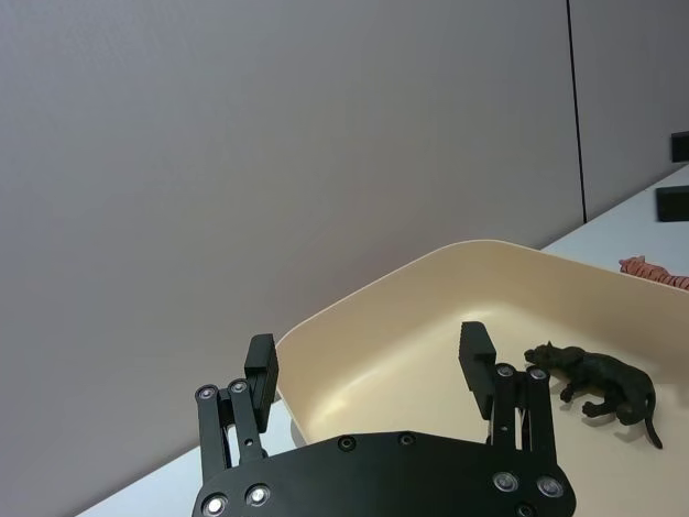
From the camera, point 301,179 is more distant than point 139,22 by 7.9 cm.
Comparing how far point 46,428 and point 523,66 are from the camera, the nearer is point 46,428.
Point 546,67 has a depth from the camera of 46.3 cm.
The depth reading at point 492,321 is 41.7 cm.
